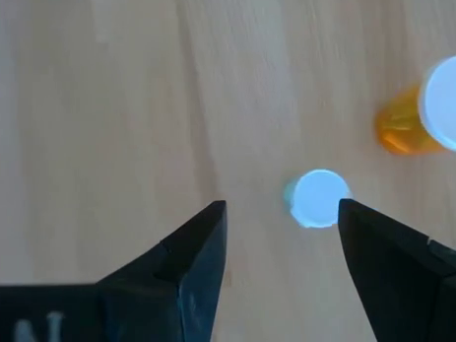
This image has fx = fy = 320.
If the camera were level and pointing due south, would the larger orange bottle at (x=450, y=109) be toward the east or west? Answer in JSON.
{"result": "west"}
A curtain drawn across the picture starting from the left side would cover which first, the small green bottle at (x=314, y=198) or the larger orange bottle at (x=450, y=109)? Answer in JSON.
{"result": "the small green bottle"}
